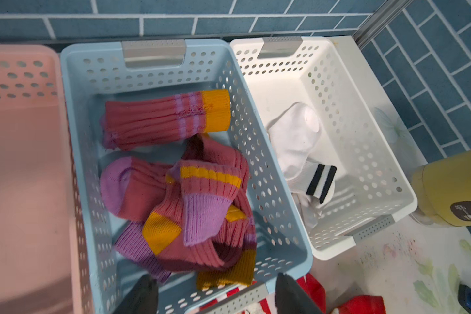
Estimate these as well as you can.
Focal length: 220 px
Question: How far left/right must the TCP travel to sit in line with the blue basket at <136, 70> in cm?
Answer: left by 10.6

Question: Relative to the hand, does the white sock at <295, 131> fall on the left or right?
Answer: right

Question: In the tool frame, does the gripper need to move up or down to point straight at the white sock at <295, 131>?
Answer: down

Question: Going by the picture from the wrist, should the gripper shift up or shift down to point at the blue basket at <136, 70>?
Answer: up

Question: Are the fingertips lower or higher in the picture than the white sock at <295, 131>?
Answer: lower

